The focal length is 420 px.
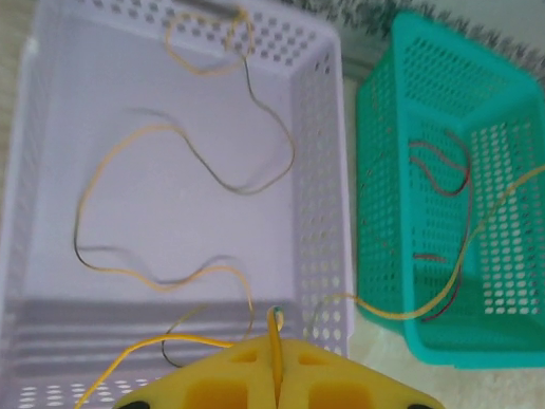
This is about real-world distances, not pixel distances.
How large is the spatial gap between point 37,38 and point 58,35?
3.06 inches

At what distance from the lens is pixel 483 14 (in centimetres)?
48.1

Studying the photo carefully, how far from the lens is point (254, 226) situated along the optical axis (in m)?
0.41

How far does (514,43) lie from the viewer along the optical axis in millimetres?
541

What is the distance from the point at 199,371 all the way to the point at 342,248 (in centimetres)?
29.3

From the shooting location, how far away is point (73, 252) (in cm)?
32.8

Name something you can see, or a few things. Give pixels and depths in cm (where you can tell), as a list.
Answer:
- dark reddish cable (470, 184)
- lilac basket (18, 267): 27.7 cm
- teal basket (534, 340): 45.4 cm
- yellow cable (493, 210)

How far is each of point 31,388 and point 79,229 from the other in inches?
4.65

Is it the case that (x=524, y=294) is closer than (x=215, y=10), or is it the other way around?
(x=215, y=10)

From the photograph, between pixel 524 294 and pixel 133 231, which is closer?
pixel 133 231

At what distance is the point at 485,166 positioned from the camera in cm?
56.6

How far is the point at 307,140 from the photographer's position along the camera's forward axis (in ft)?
1.40

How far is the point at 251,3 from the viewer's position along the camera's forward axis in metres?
0.37

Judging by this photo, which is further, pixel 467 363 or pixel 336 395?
pixel 467 363

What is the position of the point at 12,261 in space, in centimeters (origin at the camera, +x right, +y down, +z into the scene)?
(-15.7, 3.5, 25.0)

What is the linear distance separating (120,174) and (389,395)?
333 mm

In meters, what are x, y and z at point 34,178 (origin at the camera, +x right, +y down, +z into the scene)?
(-0.178, -0.020, 0.309)

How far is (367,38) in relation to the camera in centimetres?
51.4
